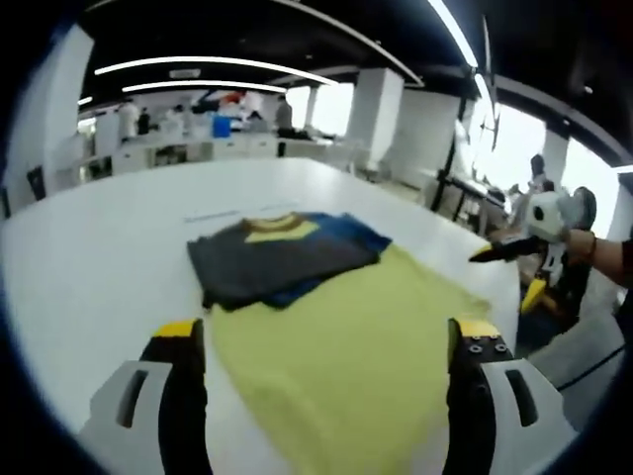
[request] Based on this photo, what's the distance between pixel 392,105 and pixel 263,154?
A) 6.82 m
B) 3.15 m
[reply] B
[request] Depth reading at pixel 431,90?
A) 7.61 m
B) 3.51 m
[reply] B
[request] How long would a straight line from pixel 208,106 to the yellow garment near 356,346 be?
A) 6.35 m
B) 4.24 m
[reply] A
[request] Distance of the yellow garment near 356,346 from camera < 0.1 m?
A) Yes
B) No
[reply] B
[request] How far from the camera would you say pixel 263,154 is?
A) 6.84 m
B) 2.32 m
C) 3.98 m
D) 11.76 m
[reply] B
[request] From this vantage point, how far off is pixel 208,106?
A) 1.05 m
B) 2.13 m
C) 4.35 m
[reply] C
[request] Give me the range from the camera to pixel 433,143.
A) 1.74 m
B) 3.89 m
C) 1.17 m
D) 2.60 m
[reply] B
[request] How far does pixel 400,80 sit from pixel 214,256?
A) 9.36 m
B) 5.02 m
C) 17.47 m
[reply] B
